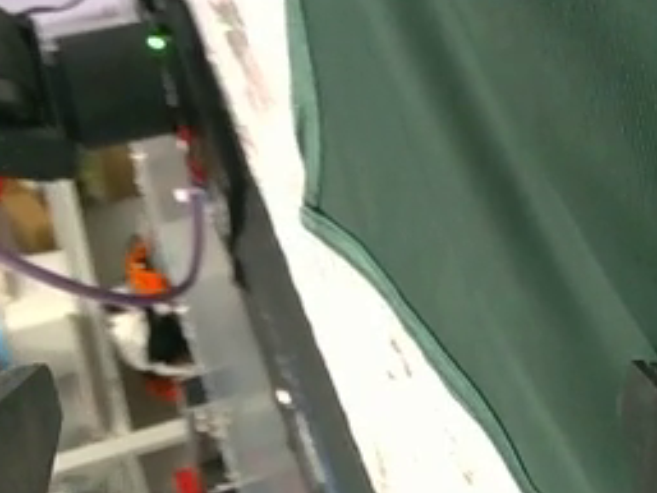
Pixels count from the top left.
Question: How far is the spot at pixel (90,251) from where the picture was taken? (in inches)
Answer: Its depth is about 101.2 in.

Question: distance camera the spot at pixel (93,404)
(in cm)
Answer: Roughly 227.4 cm.

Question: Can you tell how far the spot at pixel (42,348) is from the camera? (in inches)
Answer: 92.3 in, roughly.

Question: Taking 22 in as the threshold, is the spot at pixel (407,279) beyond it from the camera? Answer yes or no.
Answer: no

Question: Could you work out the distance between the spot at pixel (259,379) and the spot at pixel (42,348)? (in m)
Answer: Best guess: 1.870 m.

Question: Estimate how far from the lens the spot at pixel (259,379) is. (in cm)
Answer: Around 58.6 cm.

